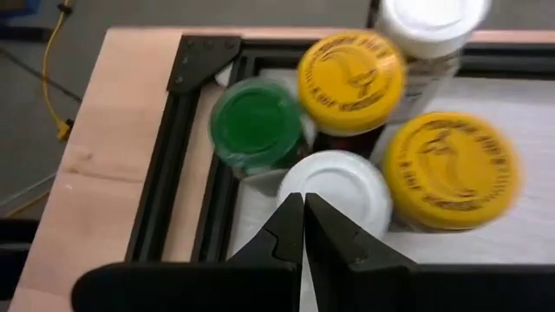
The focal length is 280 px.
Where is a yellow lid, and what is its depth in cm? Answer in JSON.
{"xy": [452, 170], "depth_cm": 11.2}
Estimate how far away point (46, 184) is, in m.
1.311
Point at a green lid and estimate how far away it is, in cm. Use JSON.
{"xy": [255, 120], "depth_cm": 13.8}
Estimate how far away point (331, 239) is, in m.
0.068
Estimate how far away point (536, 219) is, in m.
0.198
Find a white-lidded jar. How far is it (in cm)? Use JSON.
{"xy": [428, 26], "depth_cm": 13.0}
